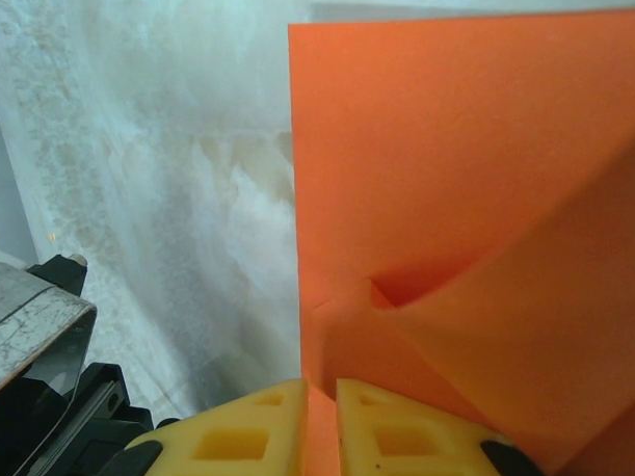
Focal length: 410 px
Under 5 inches from the camera, the paper at x=456, y=156? Write 1 for yes and 0 for no. 1
Find the distance between point x=116, y=256 and point x=274, y=265. Answer in inches. No need to be exact. Don't use digits. six inches
Report the depth value at point x=343, y=197. Answer in inches. No need to be exact. Don't use digits. three inches
Let me know whether point x=133, y=188 is farther from the camera than 10 inches. Write 1 for yes and 0 for no. 0
What's the distance to point x=364, y=183 from the camera position? Answer in inches. No need to be exact. Don't use digits. three inches
